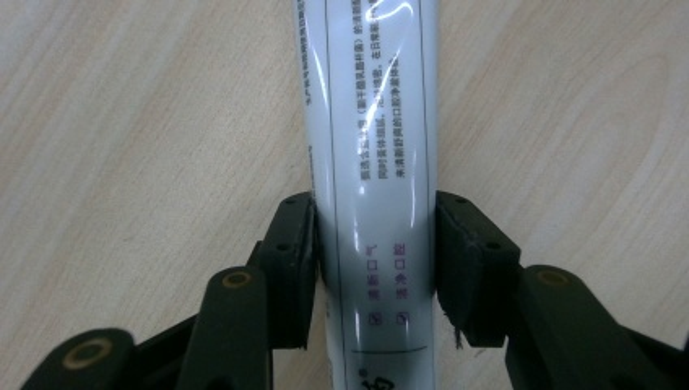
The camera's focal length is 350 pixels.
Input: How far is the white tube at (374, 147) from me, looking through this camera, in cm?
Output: 7.7
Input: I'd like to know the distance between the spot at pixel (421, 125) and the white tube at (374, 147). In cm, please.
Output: 1.1
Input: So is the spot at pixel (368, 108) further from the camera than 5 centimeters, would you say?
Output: Yes
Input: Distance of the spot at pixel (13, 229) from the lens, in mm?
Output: 110
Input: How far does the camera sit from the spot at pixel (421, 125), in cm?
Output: 7.8
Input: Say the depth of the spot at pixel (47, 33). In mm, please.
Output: 105
